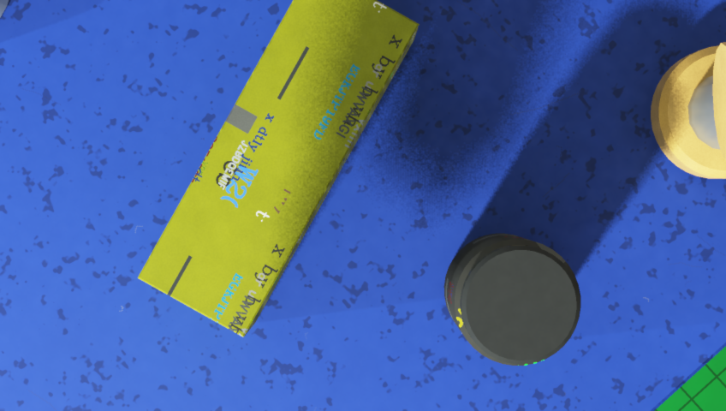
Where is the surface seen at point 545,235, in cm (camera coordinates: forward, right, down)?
(99.0, 9.9, 1.6)

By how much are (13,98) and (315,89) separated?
0.630 feet

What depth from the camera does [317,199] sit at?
0.892m

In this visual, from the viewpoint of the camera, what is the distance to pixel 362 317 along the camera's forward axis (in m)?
0.990

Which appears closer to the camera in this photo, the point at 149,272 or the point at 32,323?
the point at 149,272

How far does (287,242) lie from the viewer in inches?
35.14

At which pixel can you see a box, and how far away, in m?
[277,157], 0.892 m

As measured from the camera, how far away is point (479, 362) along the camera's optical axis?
990mm

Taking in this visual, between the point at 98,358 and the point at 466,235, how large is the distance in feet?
0.688

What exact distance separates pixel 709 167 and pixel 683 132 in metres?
0.023

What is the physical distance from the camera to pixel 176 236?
0.892 metres

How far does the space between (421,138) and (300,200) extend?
0.120m

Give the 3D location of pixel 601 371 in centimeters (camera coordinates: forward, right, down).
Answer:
(99.0, 12.9, 9.0)

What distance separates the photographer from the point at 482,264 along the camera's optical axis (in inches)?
33.56

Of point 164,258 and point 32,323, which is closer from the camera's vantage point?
point 164,258

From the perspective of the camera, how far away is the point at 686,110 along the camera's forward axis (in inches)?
37.56

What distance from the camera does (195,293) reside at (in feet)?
2.929
